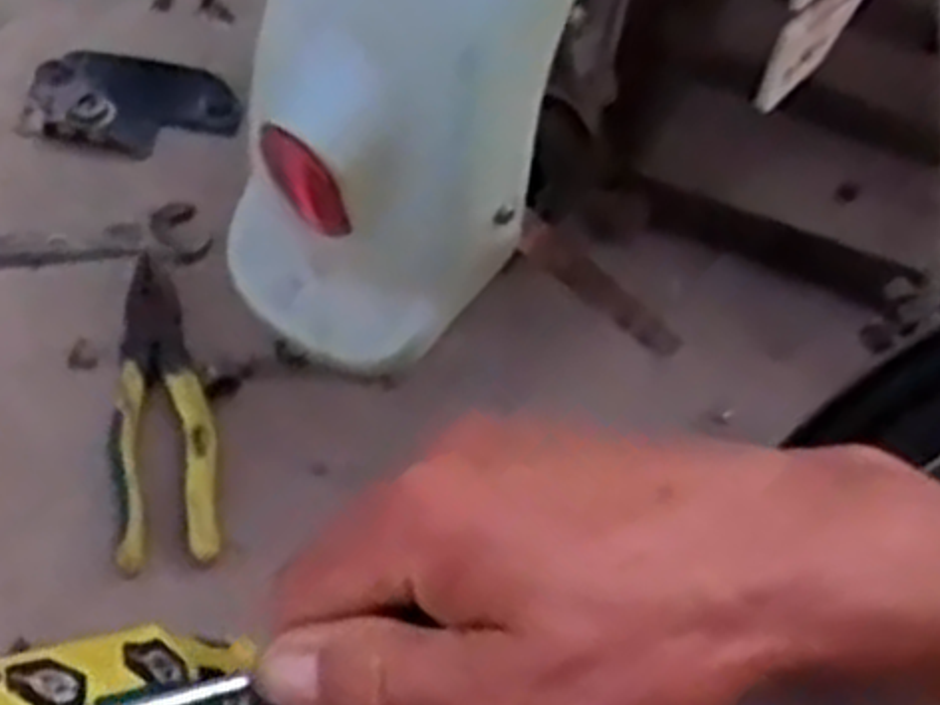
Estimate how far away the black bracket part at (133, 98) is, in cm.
97.3
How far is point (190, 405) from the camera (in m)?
0.810
